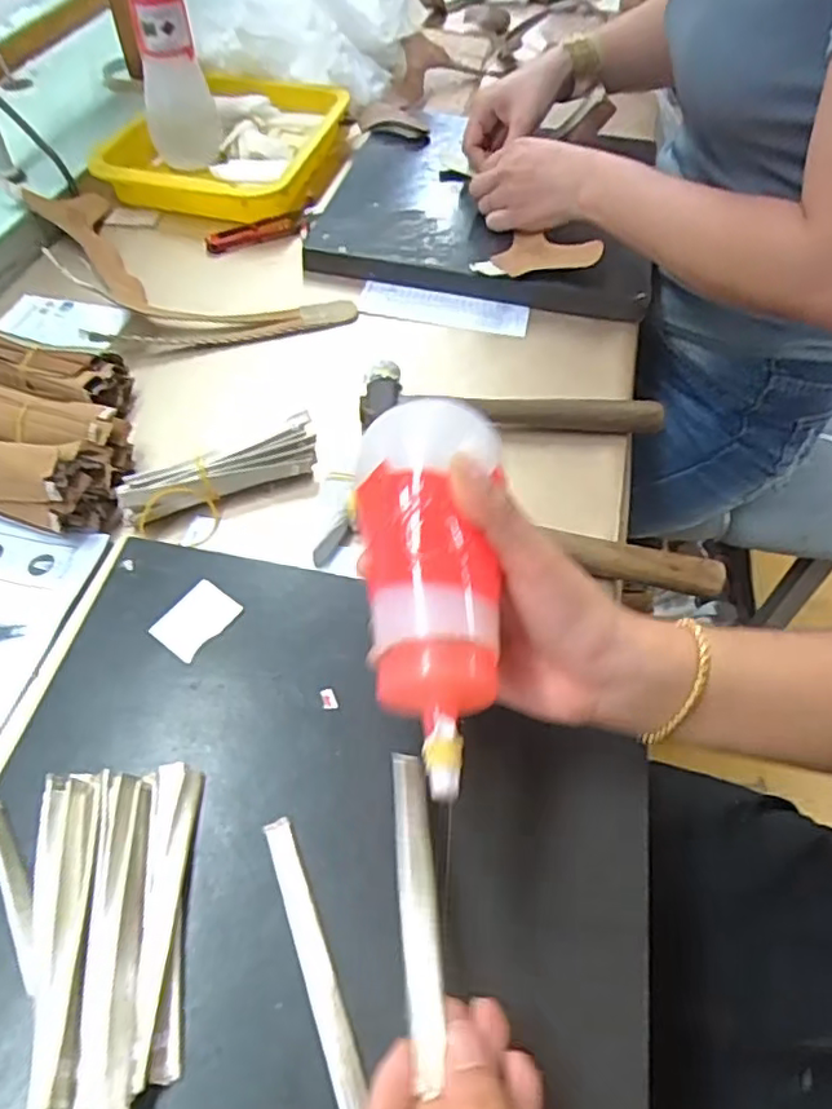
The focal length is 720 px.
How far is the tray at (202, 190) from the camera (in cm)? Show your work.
Opposite edges: (94, 149), (331, 178)
Real size ~ 24.5 cm
Size in pixels = sqrt((331 - 94)**2 + (178 - 149)**2) = 239 px
Depth = focal length * real size / size in pixels = 720 * 24.5 / 239 = 73.8 cm
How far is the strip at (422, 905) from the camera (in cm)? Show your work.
Opposite edges: (407, 755), (433, 1098)
Real size ~ 13.4 cm
Size in pixels = sqrt((433 - 407)**2 + (1098 - 755)**2) = 344 px
Depth = focal length * real size / size in pixels = 720 * 13.4 / 344 = 28.0 cm
